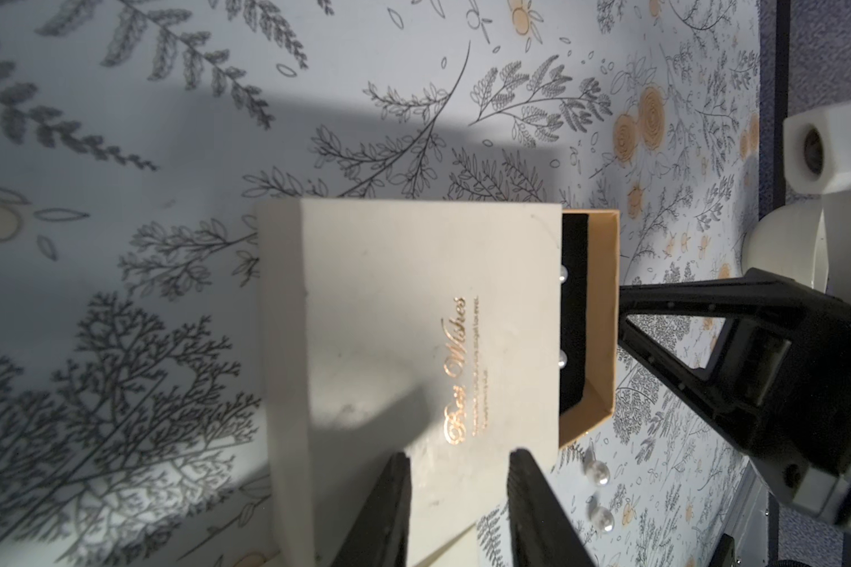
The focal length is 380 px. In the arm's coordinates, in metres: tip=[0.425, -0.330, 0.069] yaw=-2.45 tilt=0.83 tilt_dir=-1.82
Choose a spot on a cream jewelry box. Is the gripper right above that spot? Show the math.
Cream jewelry box: pixel (413, 294)
Where the gripper would land: (431, 452)
Offset right in the image ≈ -0.007 m
Offset up in the image ≈ 0.041 m
Image right, in the arm's axes = (cos(yaw), sin(yaw)) = (cos(-2.45), sin(-2.45)) = (-0.770, -0.638)
Image up, in the arm's axes = (-sin(yaw), cos(yaw)) = (0.638, -0.770)
Move = offset right × image right + offset up × image up = -0.007 × (-0.770, -0.638) + 0.041 × (0.638, -0.770) = (0.032, -0.027) m
Target = tip + move = (0.425, -0.330) + (0.032, -0.027) = (0.457, -0.357) m
Distance to move = √(0.032² + (-0.027)²) = 0.042 m
Lined up (within 0.02 m)? 0.042 ≥ 0.02, so no
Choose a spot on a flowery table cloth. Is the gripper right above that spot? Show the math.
Flowery table cloth: pixel (157, 71)
Where the gripper would land: (431, 452)
Offset right in the image ≈ -0.054 m
Offset up in the image ≈ 0.090 m
Image right, in the arm's axes = (cos(yaw), sin(yaw)) = (cos(-2.45), sin(-2.45)) = (-0.770, -0.638)
Image up, in the arm's axes = (-sin(yaw), cos(yaw)) = (0.638, -0.770)
Move = offset right × image right + offset up × image up = -0.054 × (-0.770, -0.638) + 0.090 × (0.638, -0.770) = (0.099, -0.035) m
Target = tip + move = (0.425, -0.330) + (0.099, -0.035) = (0.524, -0.365) m
Distance to move = √(0.099² + (-0.035)²) = 0.105 m
Lined up (within 0.02 m)? 0.105 ≥ 0.02, so no
